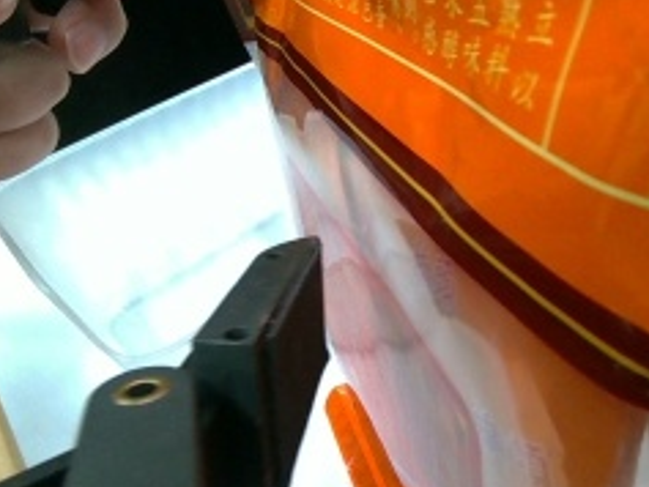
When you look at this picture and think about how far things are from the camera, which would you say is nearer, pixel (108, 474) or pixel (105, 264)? Pixel (108, 474).
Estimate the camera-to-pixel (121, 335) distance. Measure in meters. Around 0.346 m.
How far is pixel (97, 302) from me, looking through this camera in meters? Around 0.363 m.
